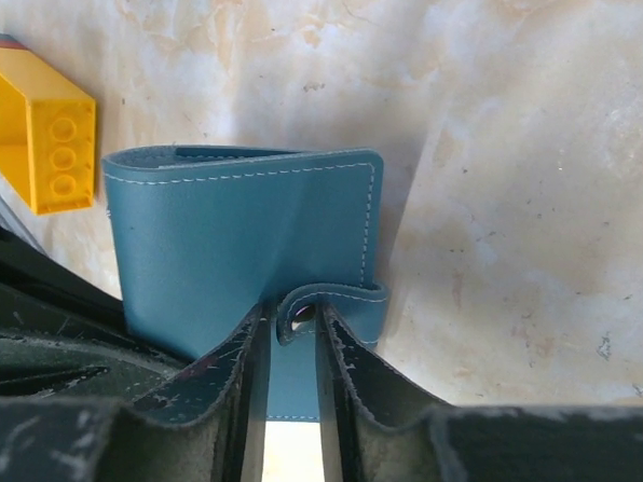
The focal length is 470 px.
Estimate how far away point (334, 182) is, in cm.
13.3
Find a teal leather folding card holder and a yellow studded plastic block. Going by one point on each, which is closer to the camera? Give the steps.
Teal leather folding card holder: pixel (246, 222), depth ≈ 13.4 cm
Yellow studded plastic block: pixel (33, 109), depth ≈ 22.7 cm
Comparison: 13.4 < 22.7
Answer: teal leather folding card holder
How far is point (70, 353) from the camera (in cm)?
13.6
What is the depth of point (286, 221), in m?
0.136
